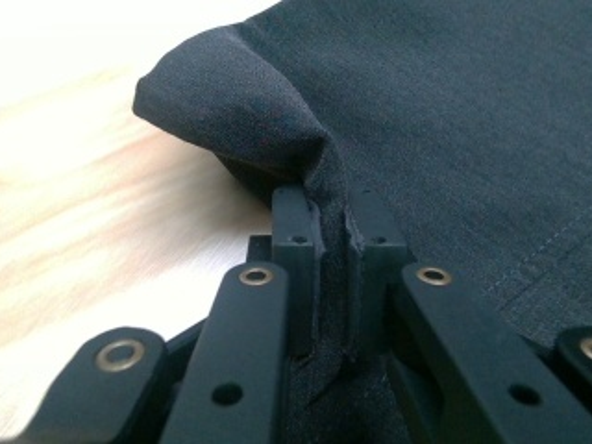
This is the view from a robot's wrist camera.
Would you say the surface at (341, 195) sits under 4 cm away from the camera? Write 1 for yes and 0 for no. 0
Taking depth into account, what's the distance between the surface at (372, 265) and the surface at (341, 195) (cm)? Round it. The segment joining the surface at (372, 265) and the surface at (341, 195) has a length of 2 cm.
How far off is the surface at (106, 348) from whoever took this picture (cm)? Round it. Measured from the camera, the surface at (106, 348) is 6 cm away.
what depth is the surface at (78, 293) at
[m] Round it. The surface at (78, 293) lies at roughly 0.11 m from the camera.
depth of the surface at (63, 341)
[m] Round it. The surface at (63, 341) has a depth from the camera of 0.10 m.
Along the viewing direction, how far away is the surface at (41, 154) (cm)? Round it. Relative to the camera, the surface at (41, 154) sits at a depth of 13 cm.
